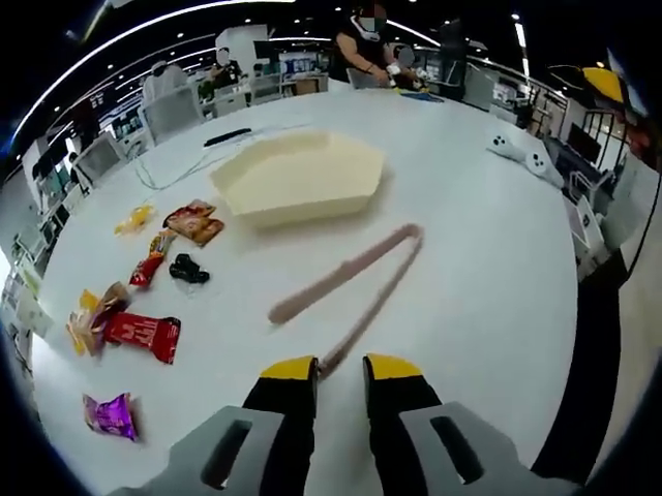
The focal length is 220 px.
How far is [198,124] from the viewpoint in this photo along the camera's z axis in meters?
1.162

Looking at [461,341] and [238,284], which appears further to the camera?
[238,284]

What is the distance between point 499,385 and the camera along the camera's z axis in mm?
98

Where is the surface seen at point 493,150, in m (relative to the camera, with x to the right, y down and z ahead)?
(0.387, -0.255, 0.388)

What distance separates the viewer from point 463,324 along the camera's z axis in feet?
0.435

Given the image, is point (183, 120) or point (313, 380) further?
point (183, 120)

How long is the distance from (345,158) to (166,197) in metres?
0.291

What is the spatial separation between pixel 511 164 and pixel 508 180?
133 mm

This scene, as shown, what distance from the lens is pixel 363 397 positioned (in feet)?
0.349

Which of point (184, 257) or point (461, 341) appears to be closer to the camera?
point (461, 341)

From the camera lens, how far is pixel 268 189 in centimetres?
24.4

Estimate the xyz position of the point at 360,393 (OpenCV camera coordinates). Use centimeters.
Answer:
(1.4, 8.1, 10.8)

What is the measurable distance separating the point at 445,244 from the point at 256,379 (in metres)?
0.188

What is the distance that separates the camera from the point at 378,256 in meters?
0.176

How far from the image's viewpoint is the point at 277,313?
0.142 metres

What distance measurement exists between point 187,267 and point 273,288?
0.289 ft

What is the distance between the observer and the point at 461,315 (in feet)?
0.452

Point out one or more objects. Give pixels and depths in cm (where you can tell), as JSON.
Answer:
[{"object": "cream hexagonal container", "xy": [300, 176], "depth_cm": 26.2}, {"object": "white table", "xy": [476, 268], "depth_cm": 16.6}, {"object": "black remote", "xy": [224, 135], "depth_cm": 41.4}, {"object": "white game controller", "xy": [519, 154]}, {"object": "red packet", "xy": [145, 333]}]
